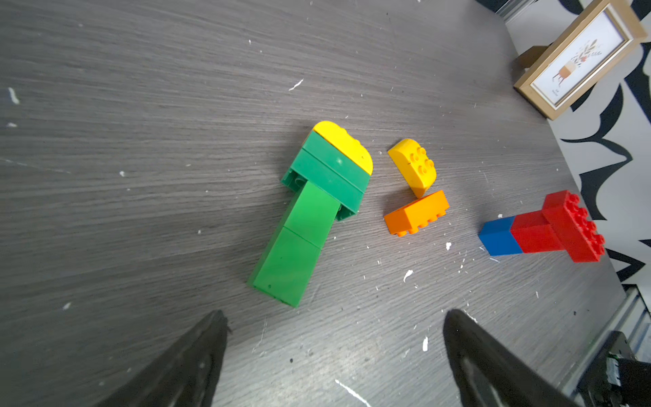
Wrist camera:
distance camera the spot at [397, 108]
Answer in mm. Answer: 297
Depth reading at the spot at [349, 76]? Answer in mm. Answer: 272
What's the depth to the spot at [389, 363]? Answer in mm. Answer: 192
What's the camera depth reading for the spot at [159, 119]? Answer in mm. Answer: 164
